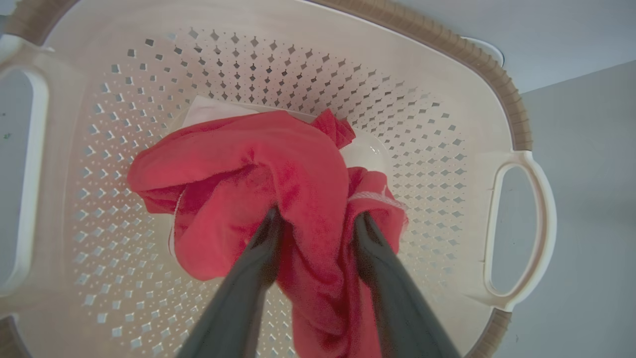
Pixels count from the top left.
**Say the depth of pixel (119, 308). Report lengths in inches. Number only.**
7.0

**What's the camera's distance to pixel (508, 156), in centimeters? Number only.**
14.9

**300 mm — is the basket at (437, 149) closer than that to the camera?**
yes

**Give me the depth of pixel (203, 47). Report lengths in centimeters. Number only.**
15.4

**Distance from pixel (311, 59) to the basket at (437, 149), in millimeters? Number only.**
113

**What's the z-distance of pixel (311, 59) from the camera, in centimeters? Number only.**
16.0

